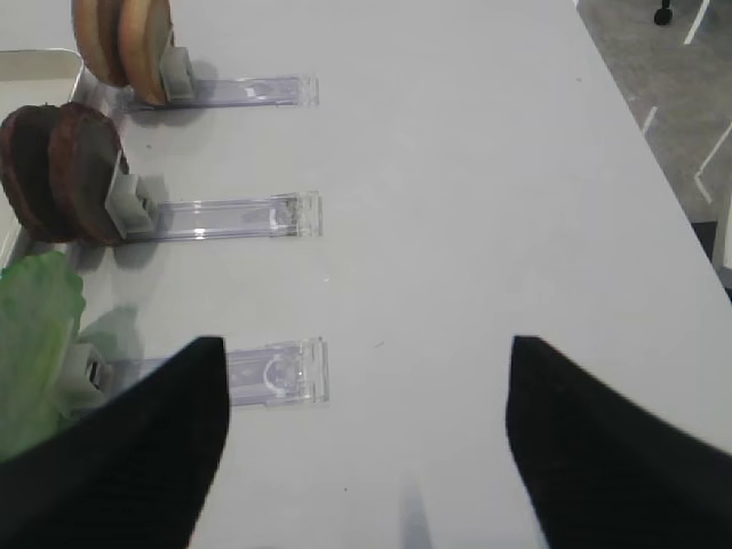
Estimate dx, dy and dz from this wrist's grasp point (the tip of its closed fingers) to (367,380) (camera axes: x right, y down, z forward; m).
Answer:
(0.000, 0.045, 0.195)

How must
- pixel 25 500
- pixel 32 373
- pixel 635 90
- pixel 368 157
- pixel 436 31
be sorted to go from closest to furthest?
pixel 25 500
pixel 32 373
pixel 368 157
pixel 436 31
pixel 635 90

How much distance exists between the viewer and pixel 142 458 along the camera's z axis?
7.8 centimetres

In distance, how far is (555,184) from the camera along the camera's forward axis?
1.393ft

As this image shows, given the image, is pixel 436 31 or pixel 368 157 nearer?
pixel 368 157

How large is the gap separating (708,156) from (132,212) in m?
1.630

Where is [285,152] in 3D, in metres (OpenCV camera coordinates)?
(-0.065, -0.081, 0.431)

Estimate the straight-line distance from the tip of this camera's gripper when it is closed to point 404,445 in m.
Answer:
0.192

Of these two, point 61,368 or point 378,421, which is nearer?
point 61,368

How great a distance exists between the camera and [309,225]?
38.5cm

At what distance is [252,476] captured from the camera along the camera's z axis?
285 millimetres

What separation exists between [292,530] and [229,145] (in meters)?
0.279

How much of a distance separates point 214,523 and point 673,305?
30.1 centimetres

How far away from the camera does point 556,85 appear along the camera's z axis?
1.642ft

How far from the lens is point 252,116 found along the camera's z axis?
1.490 ft

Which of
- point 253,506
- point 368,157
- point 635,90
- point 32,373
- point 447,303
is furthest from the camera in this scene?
point 635,90

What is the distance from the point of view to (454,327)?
1.120ft

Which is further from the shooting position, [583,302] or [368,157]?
[368,157]

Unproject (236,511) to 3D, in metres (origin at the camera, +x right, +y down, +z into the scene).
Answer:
(-0.065, 0.125, 0.276)

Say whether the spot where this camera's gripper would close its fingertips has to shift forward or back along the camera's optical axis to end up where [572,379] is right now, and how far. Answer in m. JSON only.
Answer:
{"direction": "back", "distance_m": 0.024}

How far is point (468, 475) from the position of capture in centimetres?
29.1

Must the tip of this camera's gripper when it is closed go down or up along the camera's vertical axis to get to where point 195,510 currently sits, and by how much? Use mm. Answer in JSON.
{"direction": "down", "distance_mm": 21}

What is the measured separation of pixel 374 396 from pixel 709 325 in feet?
0.716

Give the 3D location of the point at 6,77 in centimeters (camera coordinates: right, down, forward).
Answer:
(-29.1, -14.4, 45.1)

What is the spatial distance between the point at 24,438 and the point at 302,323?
15.0cm

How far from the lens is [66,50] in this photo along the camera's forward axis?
17.65 inches

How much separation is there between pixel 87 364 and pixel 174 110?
0.244m
